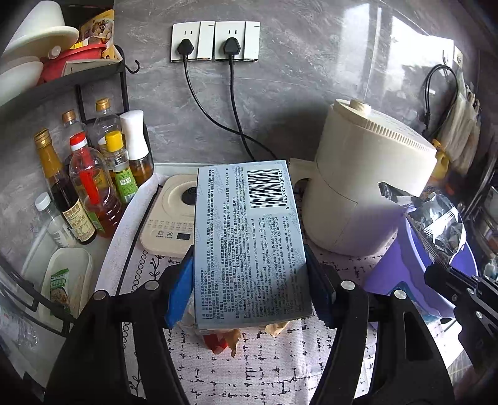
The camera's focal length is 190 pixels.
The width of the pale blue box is 0.06 m.
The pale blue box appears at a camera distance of 0.11 m.
